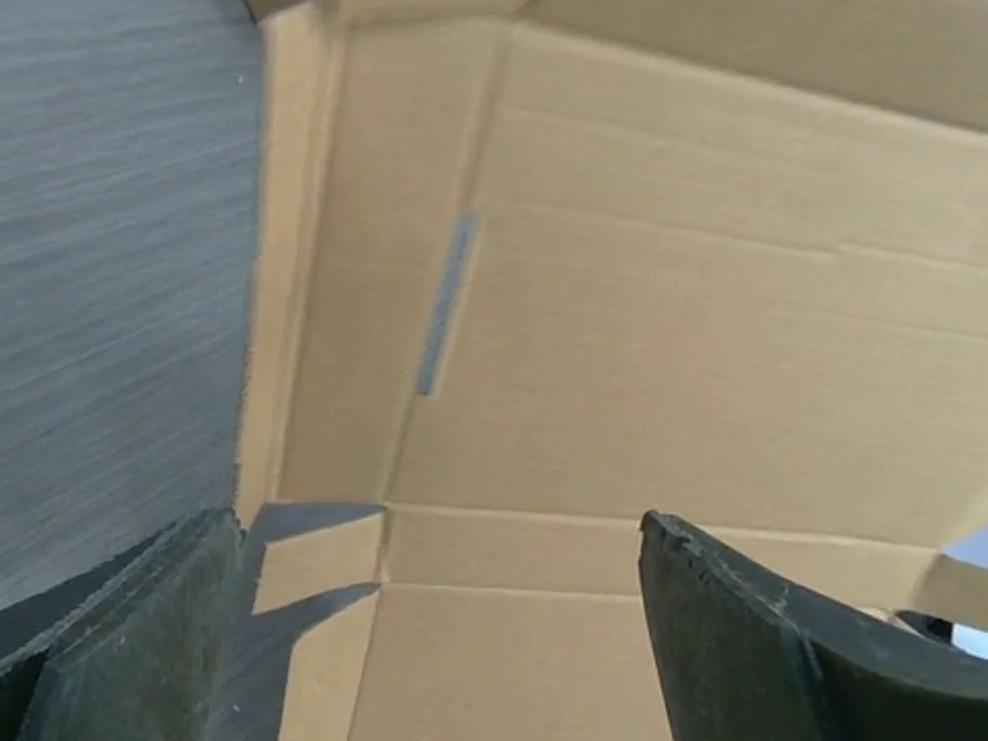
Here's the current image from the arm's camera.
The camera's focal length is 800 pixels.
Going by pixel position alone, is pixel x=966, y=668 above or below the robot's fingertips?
below
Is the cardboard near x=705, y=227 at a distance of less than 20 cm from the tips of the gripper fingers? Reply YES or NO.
YES
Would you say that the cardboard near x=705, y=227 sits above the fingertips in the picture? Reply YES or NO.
YES
